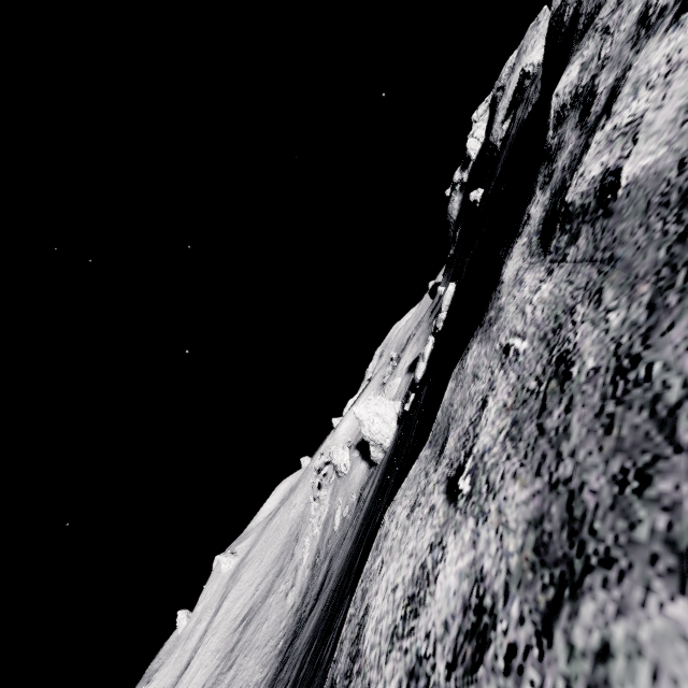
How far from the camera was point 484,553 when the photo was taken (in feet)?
3.81

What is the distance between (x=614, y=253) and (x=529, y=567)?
111cm

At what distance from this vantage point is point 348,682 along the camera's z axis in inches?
66.4

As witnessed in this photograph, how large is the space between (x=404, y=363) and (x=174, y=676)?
5613 cm

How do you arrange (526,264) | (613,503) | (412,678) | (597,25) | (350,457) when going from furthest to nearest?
(350,457)
(597,25)
(526,264)
(412,678)
(613,503)

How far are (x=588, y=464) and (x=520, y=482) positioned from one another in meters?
0.28

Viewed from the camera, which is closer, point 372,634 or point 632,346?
point 632,346

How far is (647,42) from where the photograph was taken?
170 centimetres

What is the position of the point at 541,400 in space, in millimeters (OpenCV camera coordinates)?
(729, 209, 1271)

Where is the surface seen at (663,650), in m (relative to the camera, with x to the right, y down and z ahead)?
(0.52, 0.50, 0.56)

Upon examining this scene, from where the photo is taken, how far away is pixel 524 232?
234cm

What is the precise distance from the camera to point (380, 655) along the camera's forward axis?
1.49 metres

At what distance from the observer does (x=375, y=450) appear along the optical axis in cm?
1922

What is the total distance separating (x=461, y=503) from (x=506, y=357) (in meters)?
0.73

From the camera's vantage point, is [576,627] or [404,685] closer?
[576,627]

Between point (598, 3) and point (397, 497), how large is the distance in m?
3.95

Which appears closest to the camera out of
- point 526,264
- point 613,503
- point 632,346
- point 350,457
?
point 613,503

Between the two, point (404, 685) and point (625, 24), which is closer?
point (404, 685)

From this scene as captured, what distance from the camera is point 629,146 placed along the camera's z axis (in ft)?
4.65

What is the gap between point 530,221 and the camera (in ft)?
7.63

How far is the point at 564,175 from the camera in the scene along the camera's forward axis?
2035mm

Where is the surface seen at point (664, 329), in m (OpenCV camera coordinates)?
(0.82, -0.04, 0.88)

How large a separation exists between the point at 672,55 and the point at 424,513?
2263 mm
